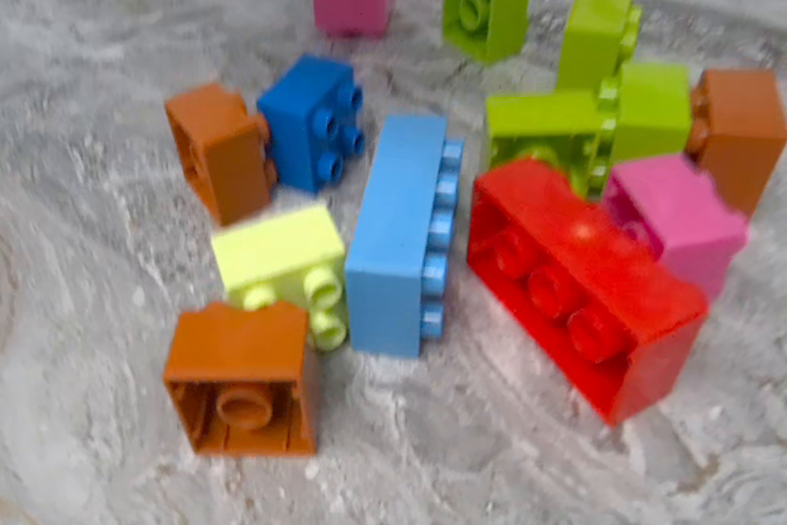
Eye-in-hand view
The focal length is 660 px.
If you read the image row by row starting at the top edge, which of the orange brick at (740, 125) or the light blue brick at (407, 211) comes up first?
The orange brick.
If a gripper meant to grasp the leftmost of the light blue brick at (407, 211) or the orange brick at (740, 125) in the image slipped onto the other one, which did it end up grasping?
The orange brick.
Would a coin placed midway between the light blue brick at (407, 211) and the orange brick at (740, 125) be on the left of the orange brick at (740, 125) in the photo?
Yes.
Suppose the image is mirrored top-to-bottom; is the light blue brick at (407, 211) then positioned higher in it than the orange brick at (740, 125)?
Yes.
